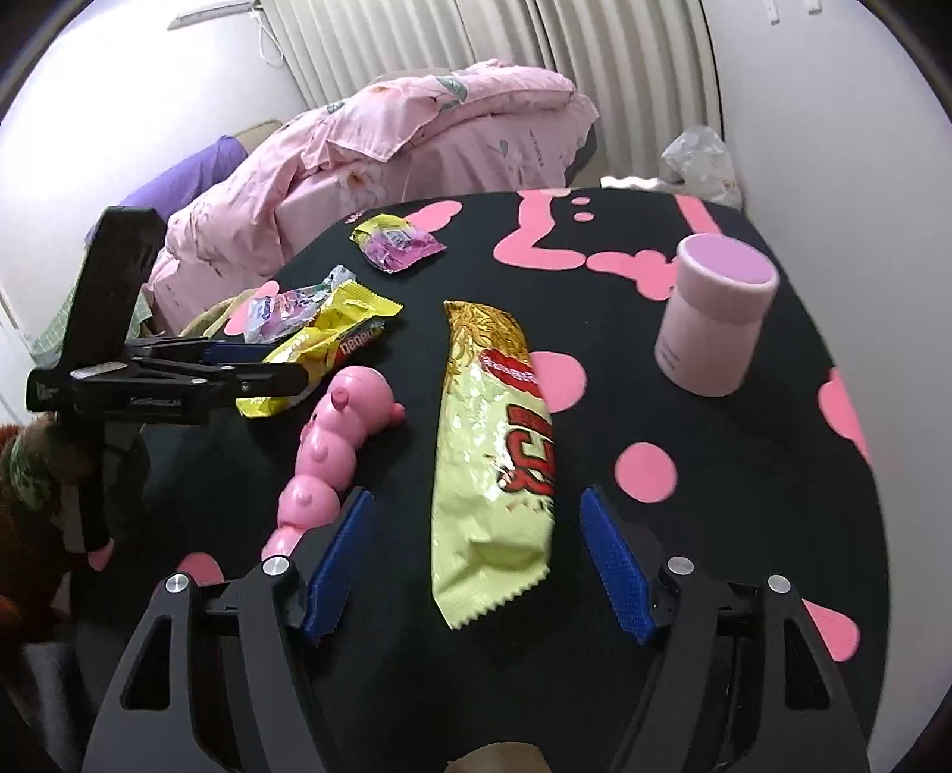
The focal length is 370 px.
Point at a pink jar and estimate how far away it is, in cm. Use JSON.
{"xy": [714, 322], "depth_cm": 13.3}
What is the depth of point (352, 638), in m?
0.118
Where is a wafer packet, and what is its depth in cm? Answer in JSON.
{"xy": [332, 351], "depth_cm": 21.3}
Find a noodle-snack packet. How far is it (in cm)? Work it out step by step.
Pixel: (495, 452)
Edges: (435, 465), (554, 466)
Size in the image = √((554 − 435)² + (466 − 465)²) = 119 px
Actual size ≈ 4.2 cm
Depth = focal length × actual size / size in the image = 370 × 4.2 / 119 = 13.1 cm
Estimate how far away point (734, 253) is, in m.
0.128
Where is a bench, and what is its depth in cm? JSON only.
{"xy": [743, 535], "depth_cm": 11.2}
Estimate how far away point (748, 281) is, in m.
0.114
